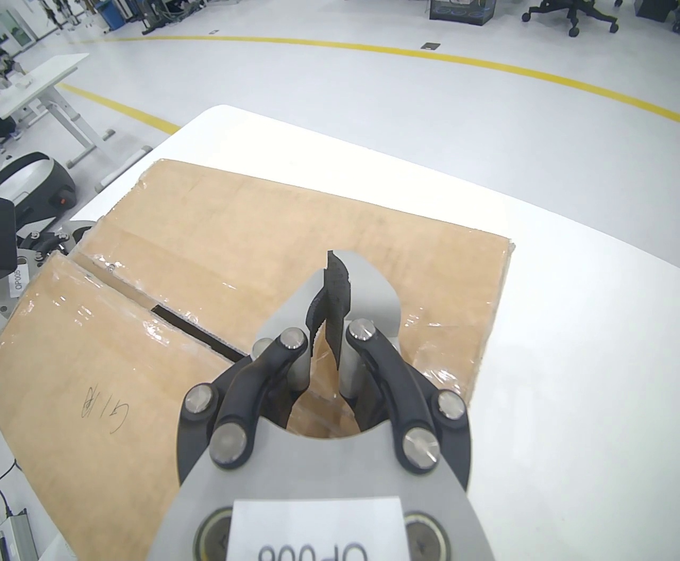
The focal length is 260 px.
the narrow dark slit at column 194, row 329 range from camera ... 6.0 inches
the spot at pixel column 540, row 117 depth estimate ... 48.6 inches
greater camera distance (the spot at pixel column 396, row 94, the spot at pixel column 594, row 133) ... The spot at pixel column 396, row 94
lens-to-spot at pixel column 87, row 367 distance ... 5.9 inches
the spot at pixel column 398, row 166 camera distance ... 15.7 inches
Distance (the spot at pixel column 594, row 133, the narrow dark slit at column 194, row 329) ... 73.0 inches
